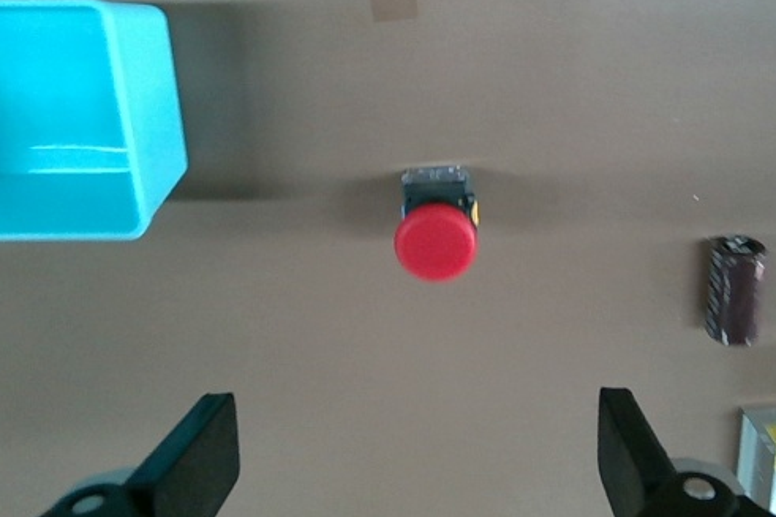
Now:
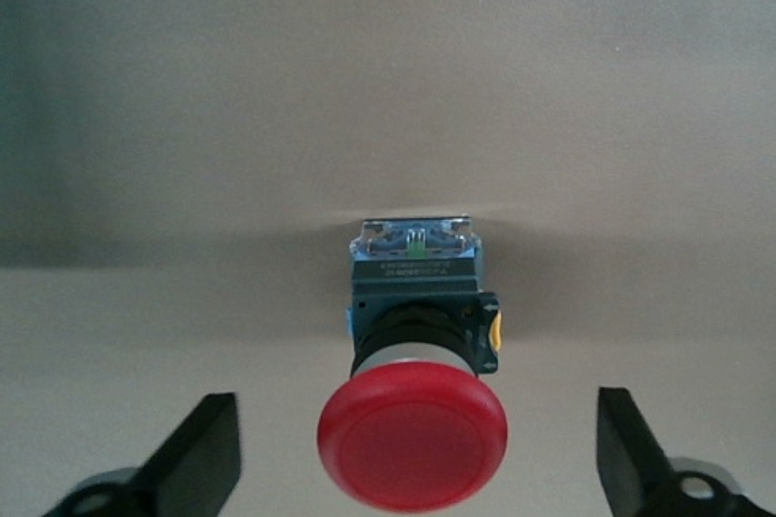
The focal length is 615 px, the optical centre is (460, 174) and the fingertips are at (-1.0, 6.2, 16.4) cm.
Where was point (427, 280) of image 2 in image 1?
[441, 188]
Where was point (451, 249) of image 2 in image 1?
[453, 178]
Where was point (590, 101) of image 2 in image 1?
[522, 103]
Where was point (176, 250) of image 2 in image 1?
[309, 186]
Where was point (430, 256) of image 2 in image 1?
[442, 180]
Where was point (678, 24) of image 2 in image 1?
[562, 60]
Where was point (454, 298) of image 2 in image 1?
[454, 195]
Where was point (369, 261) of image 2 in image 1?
[411, 183]
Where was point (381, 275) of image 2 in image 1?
[418, 188]
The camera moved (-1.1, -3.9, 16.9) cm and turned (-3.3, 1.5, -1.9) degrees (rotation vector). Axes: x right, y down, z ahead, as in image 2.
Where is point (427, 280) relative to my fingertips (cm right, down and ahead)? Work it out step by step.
Match in image 1: (441, 188)
Lens distortion: small
Corrected for the turn = (441, 188) rotated by (3.3, -1.5, 1.9) degrees = (425, 152)
Disparity in y = 152 - 280 = -128 px
Pixels from centre = 152 - 174 = -22 px
Depth = (focal length · move down - pixels from centre · move ahead) / disparity = (615 · (-3.9) - (-22) · 16.9) / (-128) = (-2398.5 - (-371.8)) / (-128) = -2026.7 / (-128) = 15.8 cm
Right of the camera = (x - centre x) · depth / focal length = (427 - 460) · 15.8 / 615 = -0.8 cm
Down from the camera = (y - centre y) · depth / focal length = (280 - 174) · 15.8 / 615 = 2.7 cm
From the fingertips = (right, down, depth) - fingertips = (-0.8, 2.7, 15.8) - (-1.0, 6.2, 16.4) = (0.2, -3.5, -0.6) cm
Would closing now pinch that exact spot? no
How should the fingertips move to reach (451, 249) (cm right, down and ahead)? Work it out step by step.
Match in image 1: (453, 178)
Lens distortion: small
Corrected for the turn = (453, 178) rotated by (3.3, -1.5, 1.9) degrees = (437, 142)
Disparity in y = 142 - 249 = -107 px
Pixels from centre = 142 - 174 = -32 px
Depth = (focal length · move down - pixels from centre · move ahead) / disparity = (615 · (-3.9) - (-32) · 16.9) / (-107) = (-2398.5 - (-540.8)) / (-107) = -1857.7 / (-107) = 17.4 cm
Right of the camera = (x - centre x) · depth / focal length = (451 - 460) · 17.4 / 615 = -0.3 cm
Down from the camera = (y - centre y) · depth / focal length = (249 - 174) · 17.4 / 615 = 2.1 cm
From the fingertips = (right, down, depth) - fingertips = (-0.3, 2.1, 17.4) - (-1.0, 6.2, 16.4) = (0.7, -4.1, 1.0) cm
Would closing now pinch that exact spot? no
